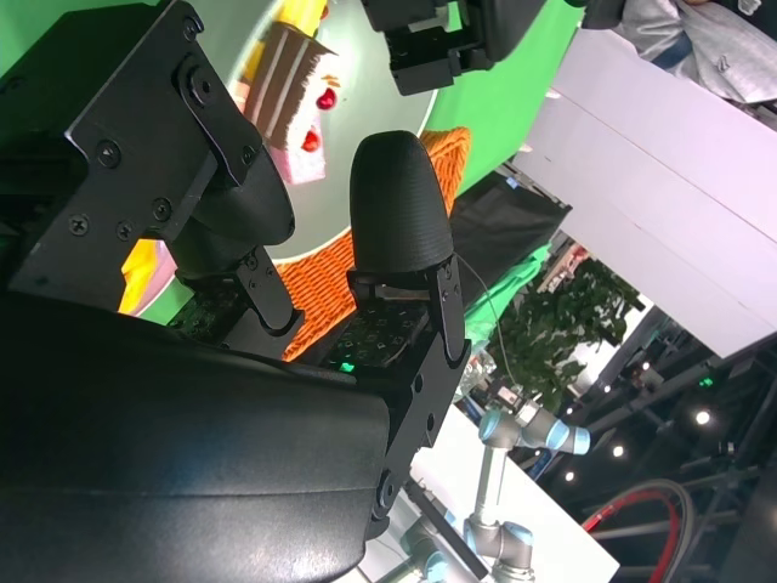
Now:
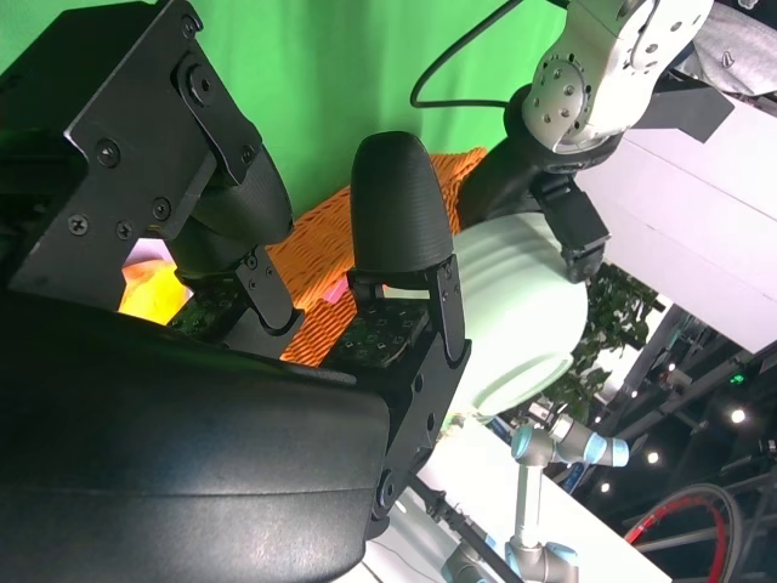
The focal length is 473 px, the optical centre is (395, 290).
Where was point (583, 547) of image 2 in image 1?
[539, 529]
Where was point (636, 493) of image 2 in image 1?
[598, 484]
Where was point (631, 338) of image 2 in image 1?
[609, 334]
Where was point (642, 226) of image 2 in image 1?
[630, 225]
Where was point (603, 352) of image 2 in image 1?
[581, 346]
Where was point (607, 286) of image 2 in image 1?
[591, 281]
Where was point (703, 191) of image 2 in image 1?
[693, 195]
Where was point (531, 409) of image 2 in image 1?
[500, 393]
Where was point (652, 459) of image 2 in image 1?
[617, 453]
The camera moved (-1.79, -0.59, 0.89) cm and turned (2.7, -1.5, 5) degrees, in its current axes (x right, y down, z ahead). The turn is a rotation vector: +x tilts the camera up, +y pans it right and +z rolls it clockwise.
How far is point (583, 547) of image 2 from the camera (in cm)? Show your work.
Same point in image 1: (539, 529)
Lens distortion: small
Without the rotation = (539, 529) rotated by (-2.7, 1.5, -5) degrees = (578, 545)
Shift in x = 578 - 583 = -5 px, too small to triangulate
Depth by eye ~ 187.4 cm
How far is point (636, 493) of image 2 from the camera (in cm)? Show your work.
Same point in image 1: (598, 484)
Lens distortion: small
Without the rotation = (598, 484) rotated by (-2.7, 1.5, -5) degrees = (635, 493)
Shift in x = 635 - 636 = -1 px, too small to triangulate
Depth by eye ~ 479.7 cm
